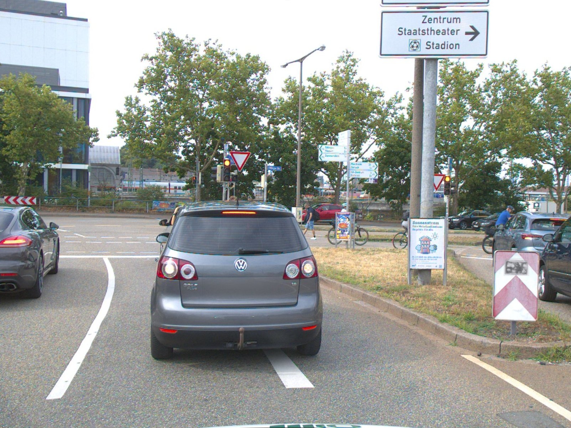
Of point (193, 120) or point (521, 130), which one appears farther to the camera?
point (521, 130)

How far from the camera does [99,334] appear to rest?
6740mm

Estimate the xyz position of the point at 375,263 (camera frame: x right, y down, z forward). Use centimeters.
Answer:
(219, 115, 1395)

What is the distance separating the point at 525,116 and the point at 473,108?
6723 millimetres

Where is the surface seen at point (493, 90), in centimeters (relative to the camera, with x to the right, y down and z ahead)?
(1829, -1037, 5066)

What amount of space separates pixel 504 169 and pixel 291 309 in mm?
53571

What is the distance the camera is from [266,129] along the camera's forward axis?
45493mm

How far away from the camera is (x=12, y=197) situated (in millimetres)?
39422

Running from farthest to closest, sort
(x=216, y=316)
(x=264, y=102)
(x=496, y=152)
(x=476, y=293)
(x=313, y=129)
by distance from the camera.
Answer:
(x=496, y=152), (x=313, y=129), (x=264, y=102), (x=476, y=293), (x=216, y=316)

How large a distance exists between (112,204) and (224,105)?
36.3 ft

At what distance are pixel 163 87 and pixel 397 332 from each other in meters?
37.7

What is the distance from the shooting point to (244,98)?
147 feet

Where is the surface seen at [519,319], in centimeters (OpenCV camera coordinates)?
(265, 114, 654)

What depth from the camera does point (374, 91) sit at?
47763 millimetres

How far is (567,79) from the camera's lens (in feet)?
184

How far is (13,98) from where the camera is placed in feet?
125

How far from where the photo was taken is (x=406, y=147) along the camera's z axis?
1969 inches

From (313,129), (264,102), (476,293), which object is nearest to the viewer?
(476,293)

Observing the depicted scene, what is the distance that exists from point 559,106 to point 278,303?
55.4 metres

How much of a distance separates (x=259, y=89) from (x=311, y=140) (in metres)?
8.97

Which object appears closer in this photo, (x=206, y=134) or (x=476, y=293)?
(x=476, y=293)

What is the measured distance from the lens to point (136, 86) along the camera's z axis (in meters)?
42.4

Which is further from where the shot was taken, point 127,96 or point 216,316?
point 127,96
